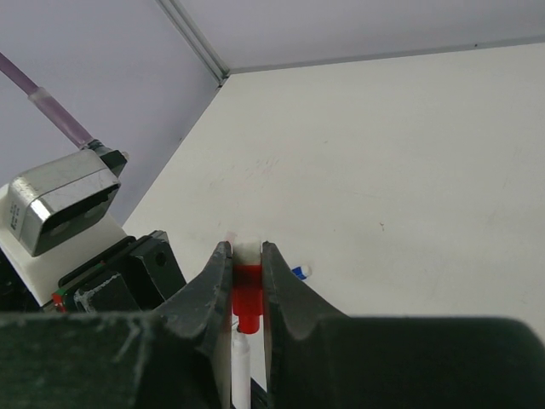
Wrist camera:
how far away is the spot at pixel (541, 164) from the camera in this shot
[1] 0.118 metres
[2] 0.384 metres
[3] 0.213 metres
[2] 0.384 metres
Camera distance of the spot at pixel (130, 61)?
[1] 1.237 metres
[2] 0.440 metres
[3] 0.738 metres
[3] 0.738 metres
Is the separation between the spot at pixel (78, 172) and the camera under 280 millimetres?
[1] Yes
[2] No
[1] Yes
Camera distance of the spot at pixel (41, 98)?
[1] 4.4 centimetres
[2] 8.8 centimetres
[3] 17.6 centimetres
[3] 17.6 centimetres
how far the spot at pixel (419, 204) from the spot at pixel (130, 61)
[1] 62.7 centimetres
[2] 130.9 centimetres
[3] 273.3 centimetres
[1] 62.7 centimetres
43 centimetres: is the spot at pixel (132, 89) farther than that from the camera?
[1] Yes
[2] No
[1] Yes
